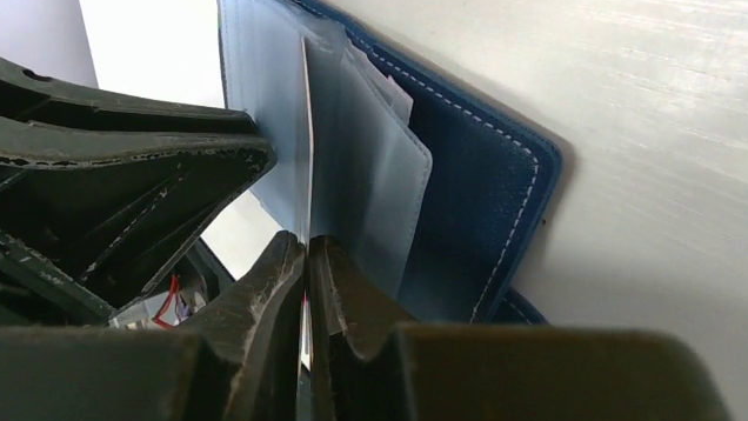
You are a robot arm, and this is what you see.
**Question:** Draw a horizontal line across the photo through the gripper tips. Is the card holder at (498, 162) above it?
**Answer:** Yes.

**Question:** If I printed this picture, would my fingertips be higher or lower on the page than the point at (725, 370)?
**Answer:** In the picture, the fingertips appear higher than the point at (725, 370).

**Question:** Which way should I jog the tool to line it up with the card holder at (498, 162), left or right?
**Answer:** Right, I think.

